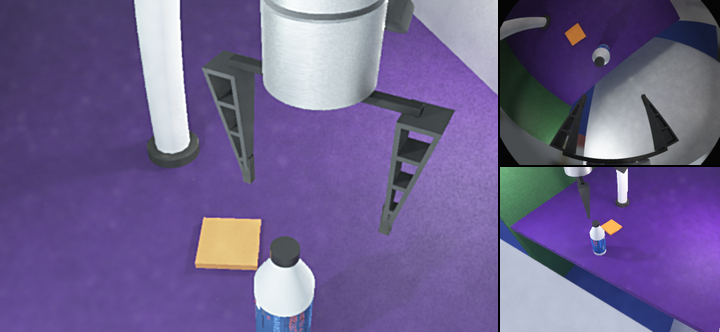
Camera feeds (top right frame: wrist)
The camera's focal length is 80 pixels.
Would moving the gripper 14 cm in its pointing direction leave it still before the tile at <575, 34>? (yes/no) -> Yes
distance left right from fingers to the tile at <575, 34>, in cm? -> It comes to 17.8 cm to the left.
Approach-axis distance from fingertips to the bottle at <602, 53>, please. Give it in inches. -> Approx. 5.3 in.
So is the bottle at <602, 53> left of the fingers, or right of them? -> The bottle at <602, 53>? left.
